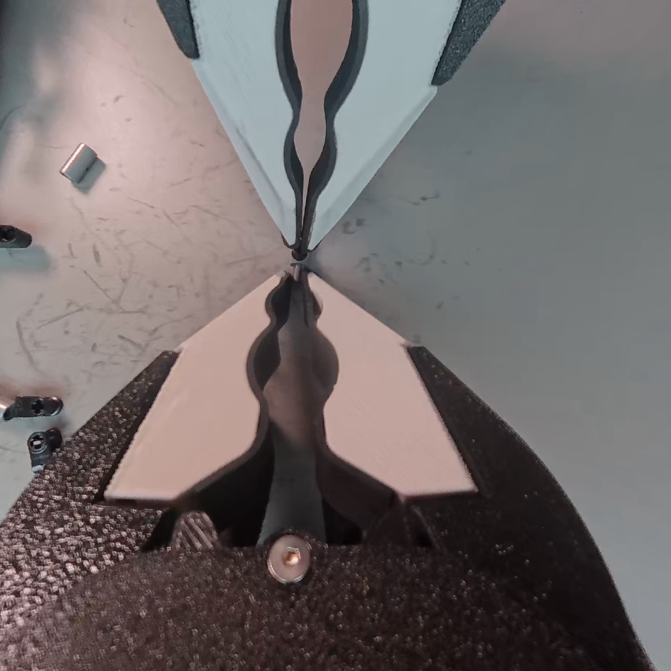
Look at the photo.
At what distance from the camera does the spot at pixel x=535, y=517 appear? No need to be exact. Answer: 7 centimeters
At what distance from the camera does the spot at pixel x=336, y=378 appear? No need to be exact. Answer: 9 centimeters
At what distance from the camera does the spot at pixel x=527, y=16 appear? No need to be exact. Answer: 18 centimeters
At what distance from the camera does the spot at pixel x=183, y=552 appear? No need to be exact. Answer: 5 centimeters
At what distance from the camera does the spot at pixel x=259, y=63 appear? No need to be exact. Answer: 8 centimeters
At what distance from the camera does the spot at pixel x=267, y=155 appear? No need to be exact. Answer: 10 centimeters
